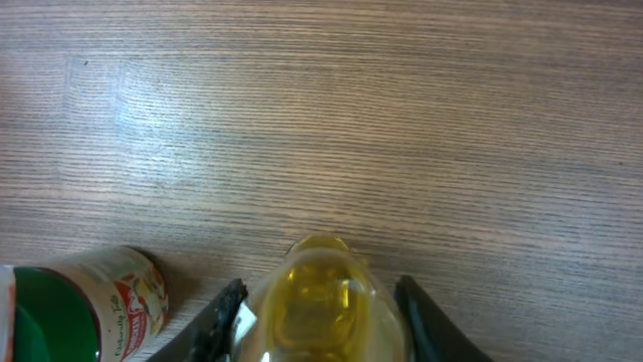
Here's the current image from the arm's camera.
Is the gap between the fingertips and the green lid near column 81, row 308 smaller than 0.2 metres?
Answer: yes
